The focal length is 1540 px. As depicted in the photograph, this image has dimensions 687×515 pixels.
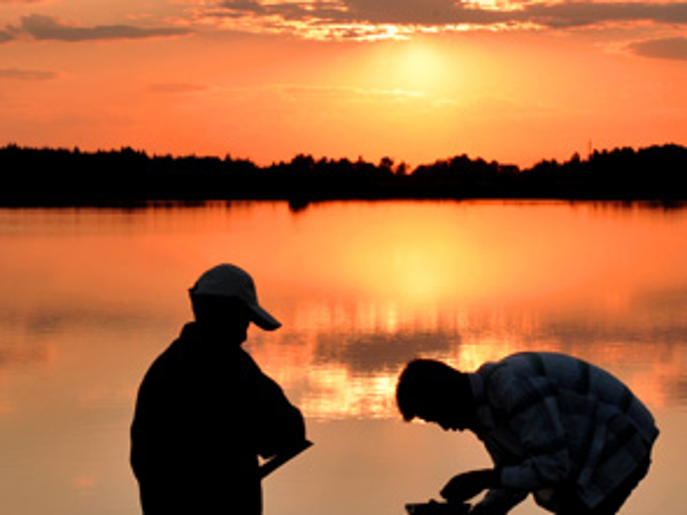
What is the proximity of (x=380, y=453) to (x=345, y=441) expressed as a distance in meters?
1.06

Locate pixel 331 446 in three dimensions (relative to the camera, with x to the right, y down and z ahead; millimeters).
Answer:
(-163, 2671, 21754)

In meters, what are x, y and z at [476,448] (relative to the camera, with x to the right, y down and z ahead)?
(1.82, 2.61, 20.94)

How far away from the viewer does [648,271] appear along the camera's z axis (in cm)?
6394

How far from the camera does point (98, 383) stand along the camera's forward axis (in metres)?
29.4

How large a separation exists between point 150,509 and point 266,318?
3.38 ft

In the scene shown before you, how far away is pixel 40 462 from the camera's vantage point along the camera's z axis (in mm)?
21130

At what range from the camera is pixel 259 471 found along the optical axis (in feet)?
23.2

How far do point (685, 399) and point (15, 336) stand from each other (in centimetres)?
1770

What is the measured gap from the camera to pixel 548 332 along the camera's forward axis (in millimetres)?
39114

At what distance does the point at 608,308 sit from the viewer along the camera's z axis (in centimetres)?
4606

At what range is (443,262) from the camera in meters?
74.5

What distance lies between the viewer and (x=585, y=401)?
296 inches

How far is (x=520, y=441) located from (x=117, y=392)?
21.3 m

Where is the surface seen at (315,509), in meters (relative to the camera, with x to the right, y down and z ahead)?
(-0.32, 2.91, 17.77)

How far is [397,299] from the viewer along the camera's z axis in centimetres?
4934
